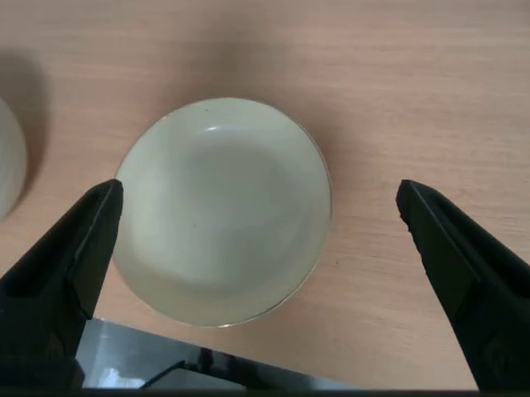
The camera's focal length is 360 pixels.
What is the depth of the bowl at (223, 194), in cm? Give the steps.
Physical span: about 14.9 cm
Opposite edges: (218, 325), (228, 98)
Span in pixels = sqrt((228 - 218)^2 + (325 - 98)^2) = 227 px
Depth = focal length * physical span / span in pixels = 360 * 14.9 / 227 = 23.6 cm
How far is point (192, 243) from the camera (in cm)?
25.1
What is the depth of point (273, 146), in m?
0.25
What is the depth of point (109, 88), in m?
0.31
